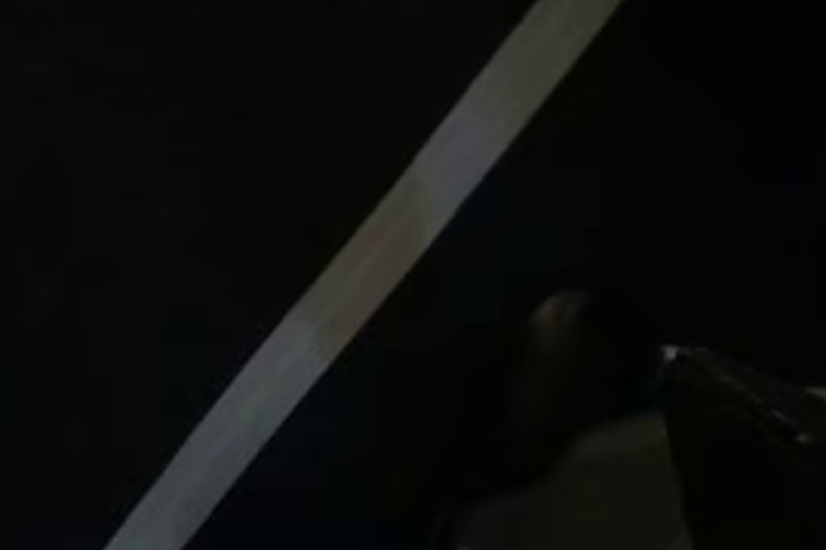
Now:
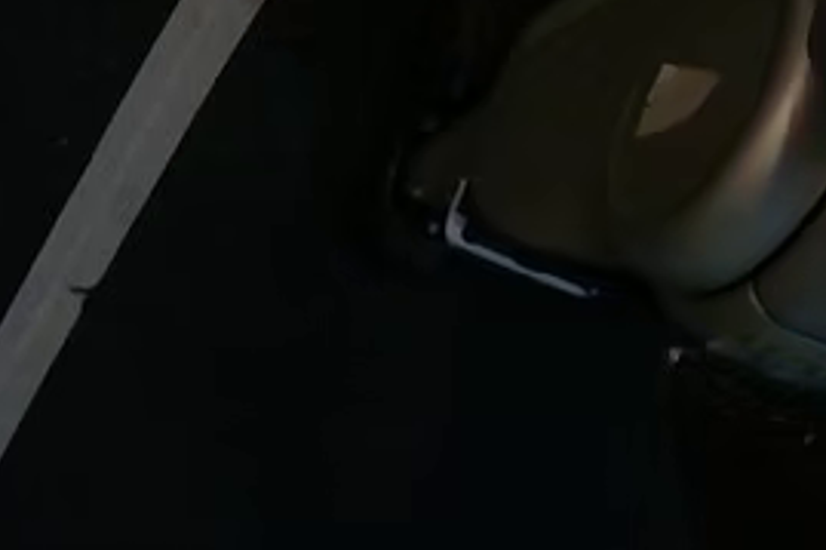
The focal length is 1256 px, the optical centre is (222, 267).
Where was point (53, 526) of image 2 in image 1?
out of view
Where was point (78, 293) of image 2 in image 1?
out of view
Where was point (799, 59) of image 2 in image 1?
out of view
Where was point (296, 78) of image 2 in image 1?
[357, 426]
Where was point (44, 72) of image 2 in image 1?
[133, 392]
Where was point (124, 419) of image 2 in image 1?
out of view
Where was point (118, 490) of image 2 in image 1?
out of view
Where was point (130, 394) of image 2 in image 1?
out of view
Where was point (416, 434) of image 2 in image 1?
out of view
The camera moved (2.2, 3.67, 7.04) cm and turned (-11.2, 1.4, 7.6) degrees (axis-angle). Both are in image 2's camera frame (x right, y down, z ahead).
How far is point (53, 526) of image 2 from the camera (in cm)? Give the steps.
In image 1: out of view, so can't triangulate
Depth by eye: about 71.1 cm
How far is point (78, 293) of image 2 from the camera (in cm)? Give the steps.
In image 1: out of view, so can't triangulate
Depth by eye: about 66.2 cm
